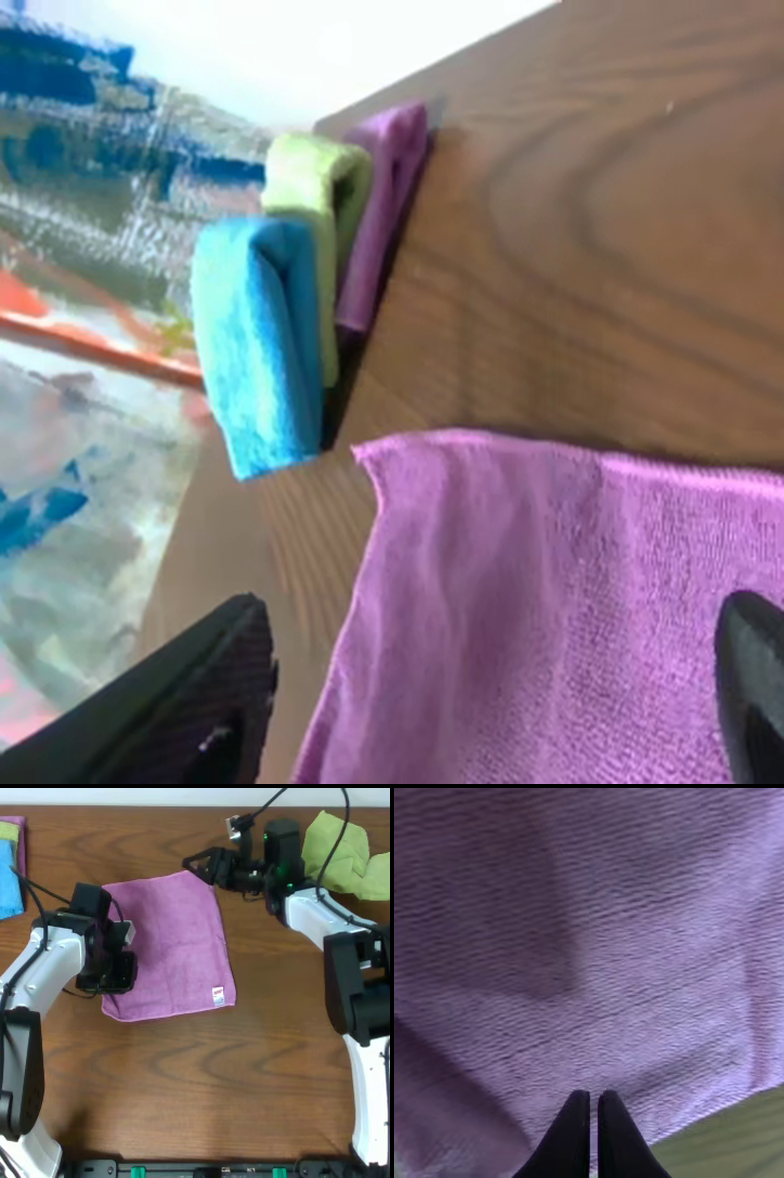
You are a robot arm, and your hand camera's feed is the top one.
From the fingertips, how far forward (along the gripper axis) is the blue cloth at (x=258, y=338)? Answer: Around 320 millimeters to go.
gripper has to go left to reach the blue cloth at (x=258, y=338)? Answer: yes
